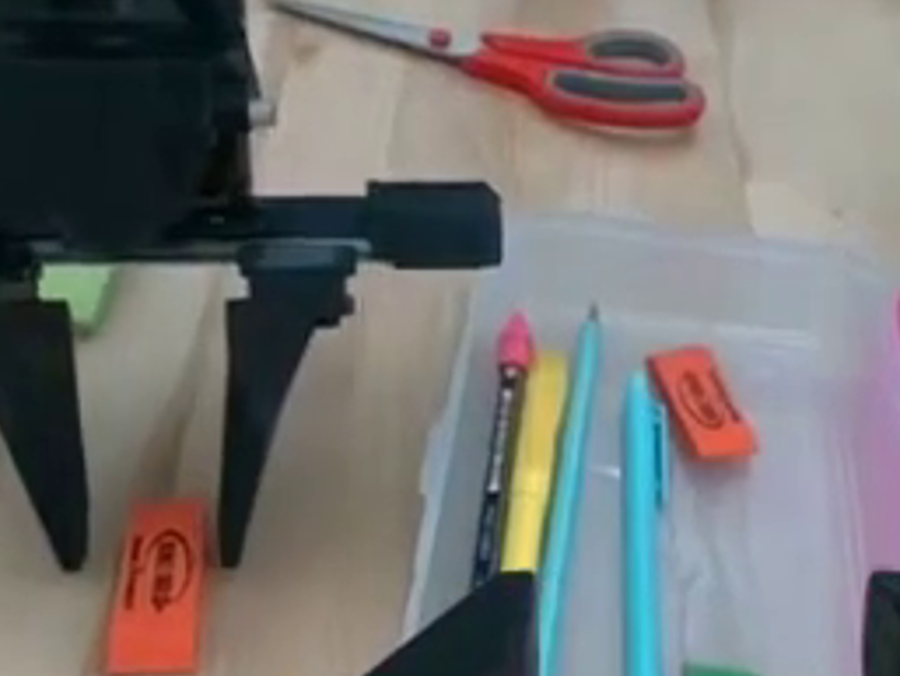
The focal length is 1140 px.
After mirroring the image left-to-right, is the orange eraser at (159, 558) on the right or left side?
right
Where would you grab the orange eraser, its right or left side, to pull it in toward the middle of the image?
right
